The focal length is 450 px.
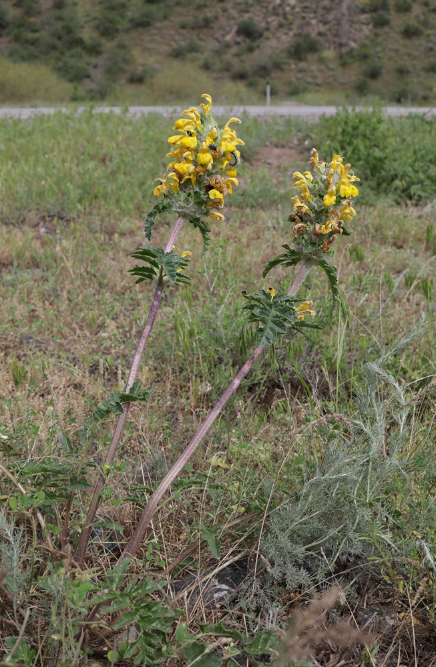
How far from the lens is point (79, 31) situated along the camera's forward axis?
89.5 feet

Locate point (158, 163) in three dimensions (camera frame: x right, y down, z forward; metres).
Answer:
(-0.77, -2.22, 5.86)

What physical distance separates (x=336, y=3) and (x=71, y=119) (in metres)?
29.2

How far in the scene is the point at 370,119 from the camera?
6.37 metres

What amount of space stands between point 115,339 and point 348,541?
208cm

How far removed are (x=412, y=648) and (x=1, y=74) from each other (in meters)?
22.5

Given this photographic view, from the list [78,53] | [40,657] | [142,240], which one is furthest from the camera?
[78,53]

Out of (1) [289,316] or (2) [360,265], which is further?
(2) [360,265]

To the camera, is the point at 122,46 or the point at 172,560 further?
the point at 122,46

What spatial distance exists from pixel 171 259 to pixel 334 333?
1772 millimetres

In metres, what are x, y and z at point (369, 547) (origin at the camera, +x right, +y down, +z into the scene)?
(0.52, 0.74, 1.55)

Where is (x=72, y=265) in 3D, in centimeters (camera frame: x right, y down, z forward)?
(-124, -58, 385)

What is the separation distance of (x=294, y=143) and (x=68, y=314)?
528 cm

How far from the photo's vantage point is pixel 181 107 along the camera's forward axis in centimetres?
959

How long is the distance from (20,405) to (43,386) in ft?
1.02

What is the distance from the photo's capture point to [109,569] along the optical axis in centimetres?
133

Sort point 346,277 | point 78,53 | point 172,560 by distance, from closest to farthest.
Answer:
point 172,560 → point 346,277 → point 78,53

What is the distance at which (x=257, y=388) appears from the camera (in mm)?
2740

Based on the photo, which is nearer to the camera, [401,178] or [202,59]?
[401,178]

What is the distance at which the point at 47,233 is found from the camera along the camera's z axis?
181 inches

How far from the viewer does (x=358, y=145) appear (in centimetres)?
601

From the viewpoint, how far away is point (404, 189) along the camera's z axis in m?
5.69

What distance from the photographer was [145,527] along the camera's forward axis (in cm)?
142
